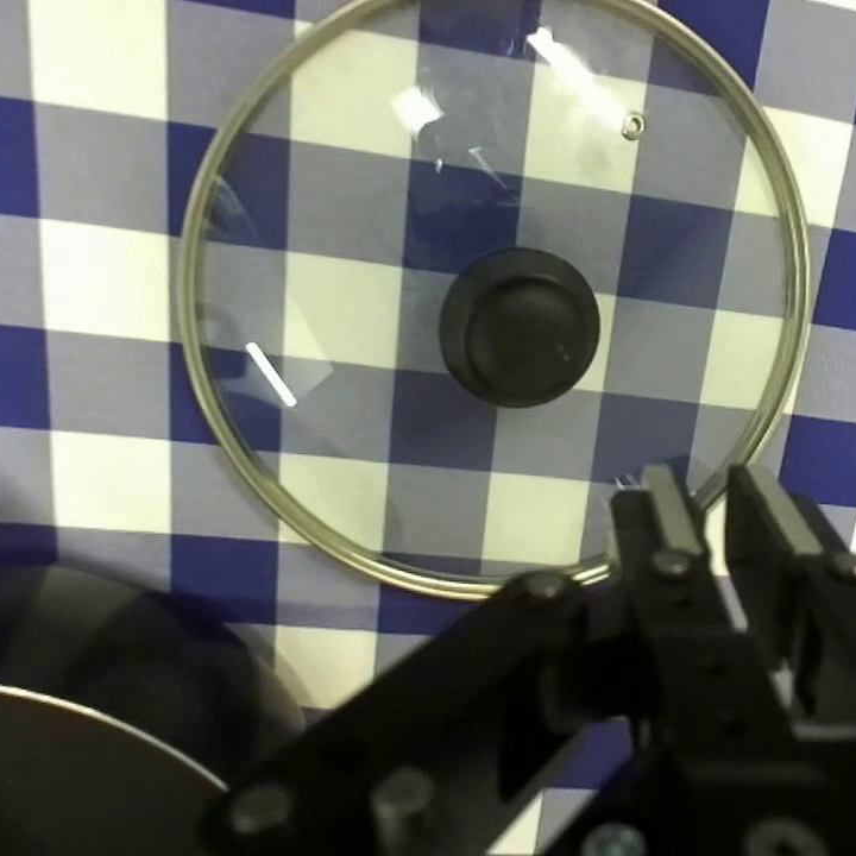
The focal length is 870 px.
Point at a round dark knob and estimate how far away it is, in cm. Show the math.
Location: (521, 325)
Endpoints: (441, 328), (599, 328)
Size in the image = 599 - 441 = 158 px
Actual size ≈ 5.7 cm
Distance = focal length · actual size / size in the image = 870 · 5.7 / 158 = 31.4 cm
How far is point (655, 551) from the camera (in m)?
0.137
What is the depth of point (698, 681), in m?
0.096
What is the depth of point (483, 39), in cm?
32.2
